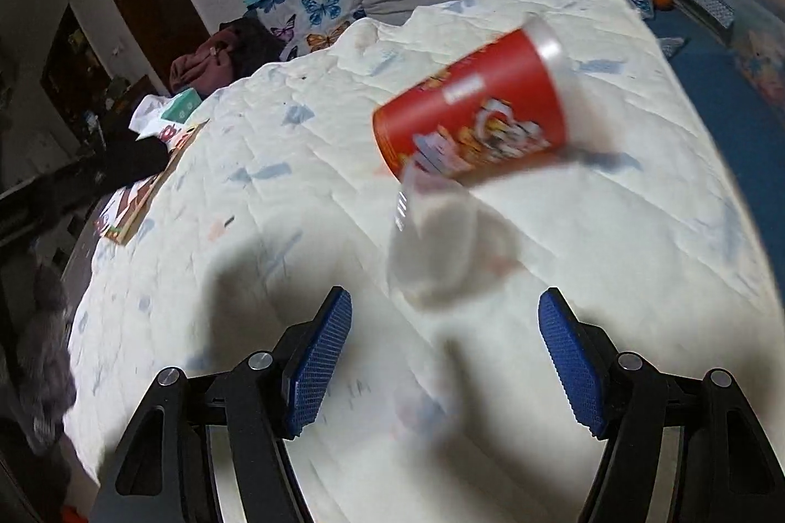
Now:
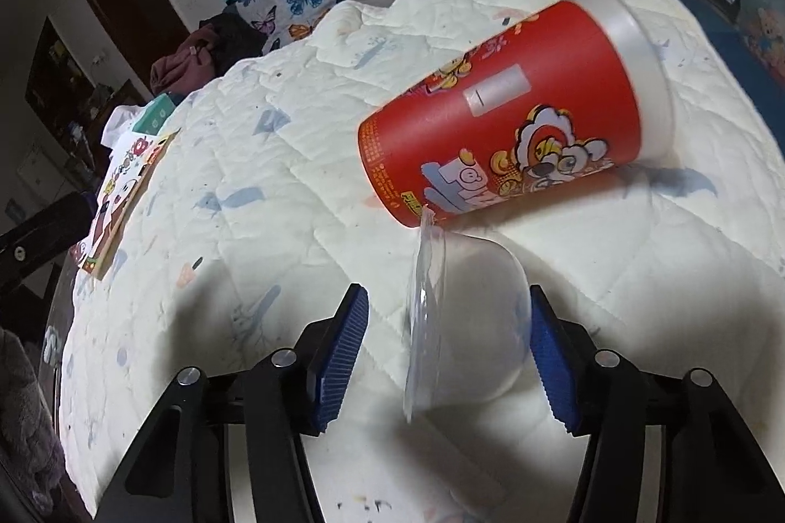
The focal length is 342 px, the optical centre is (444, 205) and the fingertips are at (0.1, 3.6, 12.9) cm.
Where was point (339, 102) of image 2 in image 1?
[356, 101]
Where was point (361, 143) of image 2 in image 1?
[374, 122]
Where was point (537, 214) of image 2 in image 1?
[498, 179]
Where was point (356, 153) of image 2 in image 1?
[368, 139]
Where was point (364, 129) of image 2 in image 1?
[376, 113]
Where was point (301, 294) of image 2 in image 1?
[320, 237]
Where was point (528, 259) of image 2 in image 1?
[488, 209]
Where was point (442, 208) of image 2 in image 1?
[427, 169]
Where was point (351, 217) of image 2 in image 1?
[362, 184]
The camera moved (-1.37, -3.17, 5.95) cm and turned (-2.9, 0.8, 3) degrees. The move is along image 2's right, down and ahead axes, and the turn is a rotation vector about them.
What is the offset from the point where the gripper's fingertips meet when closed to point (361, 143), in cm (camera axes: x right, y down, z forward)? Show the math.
Same point in image 1: (374, 122)
Lens distortion: small
Without the rotation = (374, 122) rotated by (2.9, -0.8, -3) degrees = (363, 107)
Shift in y = 107 − 143 = -36 px
Pixels from centre = 107 − 205 = -98 px
Depth = (focal length × move down − pixels from centre × move ahead) ÷ shift = (342 × (-3.17) − (-98) × 5.95) ÷ (-36) = (-1084.14 − (-583.1)) ÷ (-36) = -501.04 ÷ (-36) = 13.9 cm
Right of the camera ≈ -3.5 cm
Down from the camera ≈ -2.6 cm
Offset = (right, down, depth) − fingertips = (-3.5, -2.6, 13.9) − (0.1, 3.6, 12.9) = (-3.6, -6.2, 1.0) cm
Between the fingers? no
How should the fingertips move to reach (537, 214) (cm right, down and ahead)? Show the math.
Same point in image 1: (498, 179)
Lens distortion: small
Without the rotation = (498, 179) rotated by (2.9, -0.8, -3) degrees = (492, 159)
Shift in y = 159 − 214 = -55 px
Pixels from centre = 159 − 205 = -46 px
Depth = (focal length × move down − pixels from centre × move ahead) ÷ shift = (342 × (-3.17) − (-46) × 5.95) ÷ (-55) = (-1084.14 − (-273.7)) ÷ (-55) = -810.44 ÷ (-55) = 14.7 cm
Right of the camera = (x − centre x) × depth ÷ focal length = (537 − 444) × 14.7 ÷ 342 = 4.0 cm
Down from the camera = (y − centre y) × depth ÷ focal length = (214 − 205) × 14.7 ÷ 342 = 0.4 cm
Offset = (right, down, depth) − fingertips = (4.0, 0.4, 14.7) − (0.1, 3.6, 12.9) = (3.9, -3.2, 1.8) cm
Between the fingers? no
